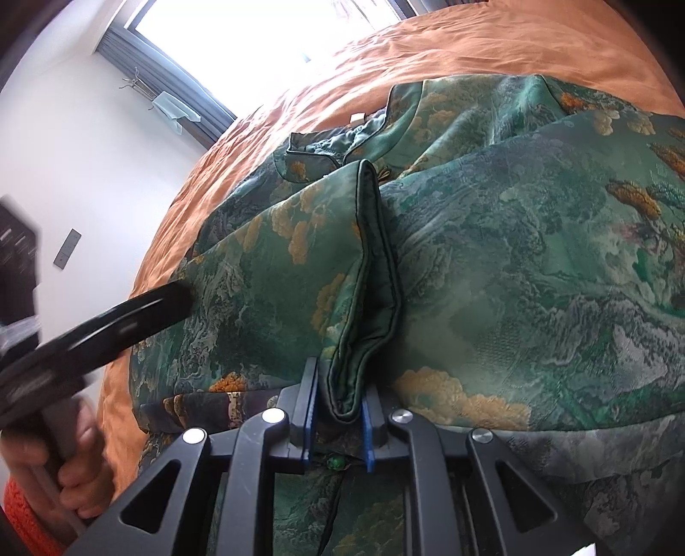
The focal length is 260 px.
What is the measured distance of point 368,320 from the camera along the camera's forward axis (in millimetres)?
112

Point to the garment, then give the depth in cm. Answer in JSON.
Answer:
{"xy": [368, 291], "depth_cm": 11.6}

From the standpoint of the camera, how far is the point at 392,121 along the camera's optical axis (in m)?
0.19

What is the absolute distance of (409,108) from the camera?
0.18 m

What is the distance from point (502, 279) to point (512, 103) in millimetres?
145

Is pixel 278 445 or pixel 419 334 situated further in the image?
pixel 419 334

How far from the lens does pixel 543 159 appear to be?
0.304ft

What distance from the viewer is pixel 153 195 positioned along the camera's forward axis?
1.53 meters

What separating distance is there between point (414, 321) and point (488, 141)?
0.423 feet

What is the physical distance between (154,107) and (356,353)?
2698 mm

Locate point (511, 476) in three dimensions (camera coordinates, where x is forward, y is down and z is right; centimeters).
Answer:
(4.7, 5.1, 4.8)

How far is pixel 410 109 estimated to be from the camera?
0.590 ft

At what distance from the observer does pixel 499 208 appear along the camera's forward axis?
101mm

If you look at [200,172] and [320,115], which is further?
[200,172]

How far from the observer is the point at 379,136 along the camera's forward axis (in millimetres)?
193

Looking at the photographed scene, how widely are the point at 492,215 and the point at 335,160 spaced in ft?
0.47

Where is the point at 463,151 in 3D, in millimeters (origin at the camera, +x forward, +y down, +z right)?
(137, -92, 80)

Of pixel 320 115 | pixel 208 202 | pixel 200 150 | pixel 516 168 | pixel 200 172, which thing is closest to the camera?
pixel 516 168
